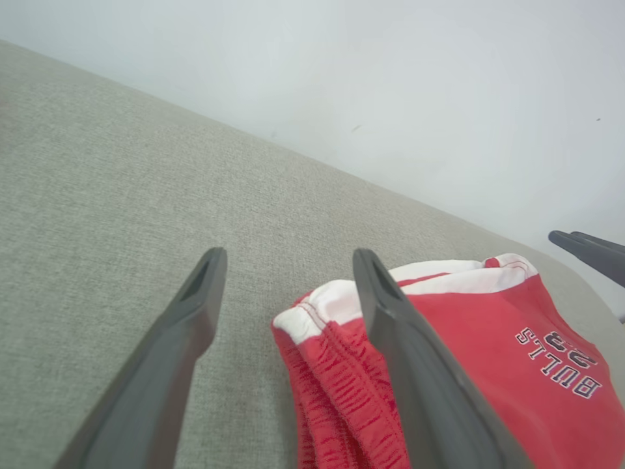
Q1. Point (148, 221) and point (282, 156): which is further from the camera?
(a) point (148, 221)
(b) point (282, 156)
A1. b

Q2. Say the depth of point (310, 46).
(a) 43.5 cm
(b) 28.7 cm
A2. a

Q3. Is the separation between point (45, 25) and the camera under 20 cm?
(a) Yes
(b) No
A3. b

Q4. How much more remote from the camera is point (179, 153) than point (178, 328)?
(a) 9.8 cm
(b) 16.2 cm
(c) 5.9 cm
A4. b

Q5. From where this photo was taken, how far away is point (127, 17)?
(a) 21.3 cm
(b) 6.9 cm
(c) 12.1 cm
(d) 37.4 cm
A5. d

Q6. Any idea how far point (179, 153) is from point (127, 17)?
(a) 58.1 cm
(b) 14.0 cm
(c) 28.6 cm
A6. c

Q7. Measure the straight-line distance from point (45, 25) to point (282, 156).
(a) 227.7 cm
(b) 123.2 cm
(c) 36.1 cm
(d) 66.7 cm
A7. c

